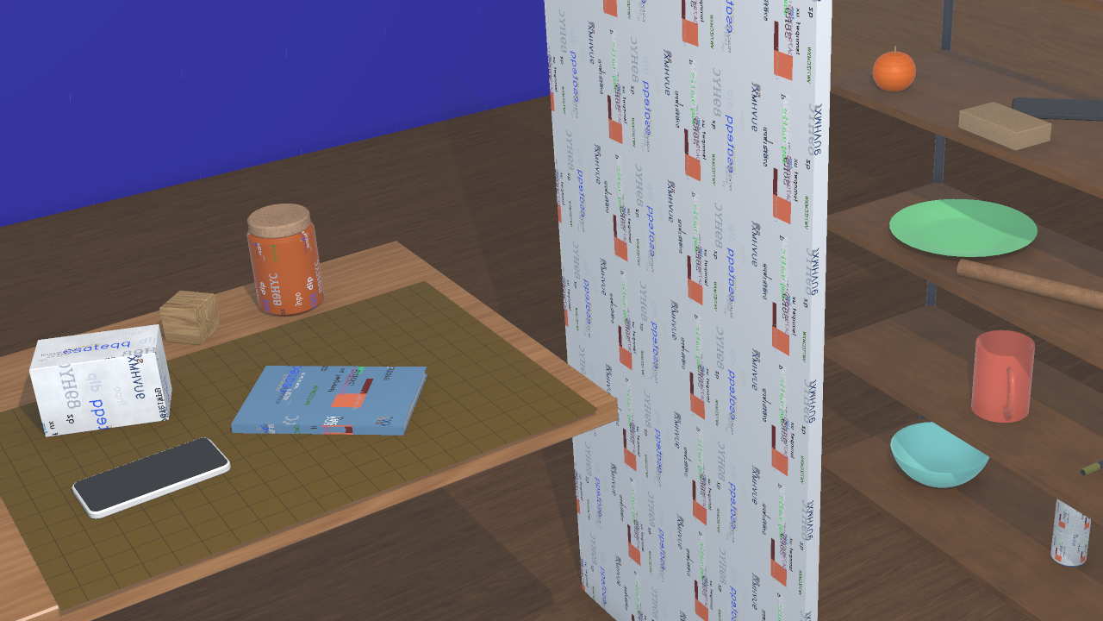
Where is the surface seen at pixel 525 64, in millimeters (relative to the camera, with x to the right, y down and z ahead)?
(-79, -741, 4482)

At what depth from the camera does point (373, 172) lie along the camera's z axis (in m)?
4.067

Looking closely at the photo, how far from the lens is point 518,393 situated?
1561 millimetres

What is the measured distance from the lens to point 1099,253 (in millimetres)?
2248

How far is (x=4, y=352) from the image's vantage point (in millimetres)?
3238

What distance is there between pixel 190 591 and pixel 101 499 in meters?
1.066

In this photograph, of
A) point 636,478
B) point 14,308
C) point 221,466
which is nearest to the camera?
point 221,466

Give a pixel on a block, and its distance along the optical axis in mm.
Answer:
(190,317), 1693 mm

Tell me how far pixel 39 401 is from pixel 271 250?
1.062 feet

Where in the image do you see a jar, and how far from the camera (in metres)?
(284, 260), 1.722 metres

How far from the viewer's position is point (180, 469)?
1.452 metres

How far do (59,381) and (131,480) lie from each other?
0.152 meters

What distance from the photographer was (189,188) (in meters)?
4.048

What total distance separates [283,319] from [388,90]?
262.0 centimetres

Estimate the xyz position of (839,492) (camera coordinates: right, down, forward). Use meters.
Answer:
(0.497, 0.313, 2.568)

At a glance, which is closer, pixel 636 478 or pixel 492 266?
pixel 636 478

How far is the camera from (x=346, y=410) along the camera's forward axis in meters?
1.530

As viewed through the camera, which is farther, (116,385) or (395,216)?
(395,216)

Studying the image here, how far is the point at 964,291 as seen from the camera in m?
2.165
